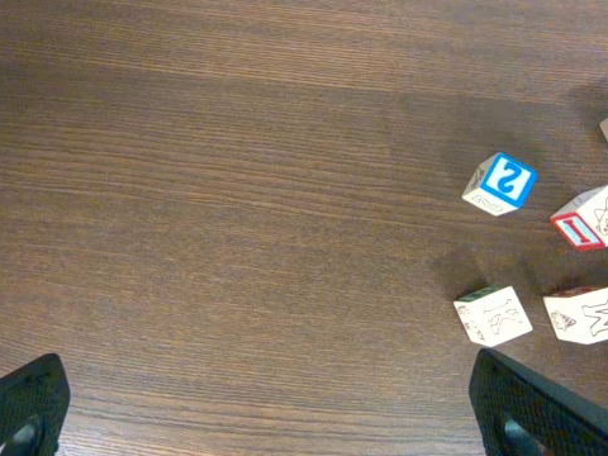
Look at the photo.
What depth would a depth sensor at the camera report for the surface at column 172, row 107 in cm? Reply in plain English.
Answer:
The surface at column 172, row 107 sits 32.4 cm from the camera.
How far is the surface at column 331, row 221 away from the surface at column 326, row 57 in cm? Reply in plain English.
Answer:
The surface at column 326, row 57 lies at a distance from the surface at column 331, row 221 of about 13.4 cm.
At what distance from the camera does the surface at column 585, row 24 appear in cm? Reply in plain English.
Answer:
Relative to the camera, the surface at column 585, row 24 sits at a depth of 34.4 cm.
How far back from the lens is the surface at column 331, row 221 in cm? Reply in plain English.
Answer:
The range from the camera to the surface at column 331, row 221 is 31.2 cm.
